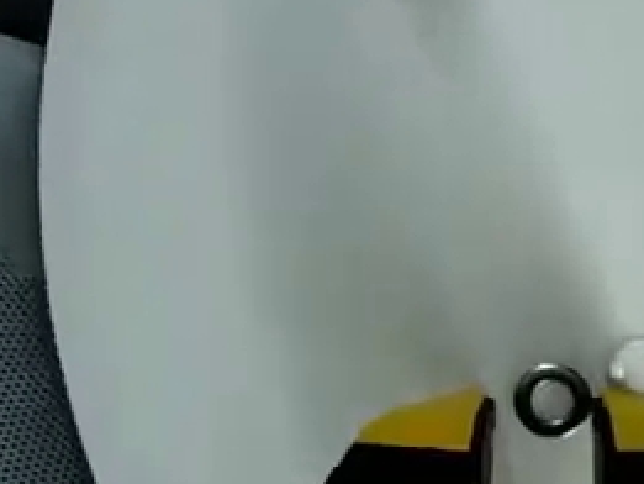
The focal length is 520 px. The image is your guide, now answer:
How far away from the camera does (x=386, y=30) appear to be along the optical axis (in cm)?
15.2

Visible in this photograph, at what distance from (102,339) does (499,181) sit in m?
0.146

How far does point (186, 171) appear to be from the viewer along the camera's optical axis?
17.1cm

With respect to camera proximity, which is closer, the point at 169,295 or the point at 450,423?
the point at 450,423

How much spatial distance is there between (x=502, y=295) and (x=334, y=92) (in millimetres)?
77

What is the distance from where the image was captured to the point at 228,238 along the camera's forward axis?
16.1 cm

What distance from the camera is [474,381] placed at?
0.127 meters

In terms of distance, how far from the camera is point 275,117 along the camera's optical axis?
6.35 inches

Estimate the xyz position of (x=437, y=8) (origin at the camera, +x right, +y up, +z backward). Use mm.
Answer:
(33, 72, -147)

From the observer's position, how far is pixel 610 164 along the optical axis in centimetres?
12.1

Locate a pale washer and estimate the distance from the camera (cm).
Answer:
(640, 366), 11.1 cm

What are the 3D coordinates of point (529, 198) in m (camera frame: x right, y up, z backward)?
(0.054, 0.011, -0.128)

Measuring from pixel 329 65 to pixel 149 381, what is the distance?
0.387 ft

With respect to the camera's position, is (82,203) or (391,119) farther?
(82,203)

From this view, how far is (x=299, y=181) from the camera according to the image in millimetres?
154

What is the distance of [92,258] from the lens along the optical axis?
183 mm

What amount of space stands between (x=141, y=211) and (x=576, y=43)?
152 mm

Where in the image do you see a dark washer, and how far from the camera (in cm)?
[551,398], 11.9 cm
